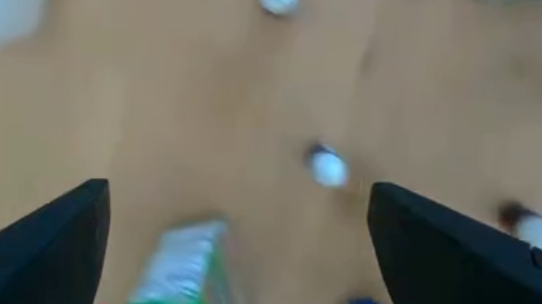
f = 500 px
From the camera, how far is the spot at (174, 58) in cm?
The spot at (174, 58) sits about 30.9 cm away.
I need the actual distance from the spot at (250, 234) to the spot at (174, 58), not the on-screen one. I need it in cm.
My estimate is 12.5 cm.
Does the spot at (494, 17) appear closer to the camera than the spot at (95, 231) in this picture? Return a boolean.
False
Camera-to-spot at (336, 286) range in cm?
I'd estimate 34.5 cm.
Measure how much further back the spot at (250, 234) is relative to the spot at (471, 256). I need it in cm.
It's 25.6 cm farther away.
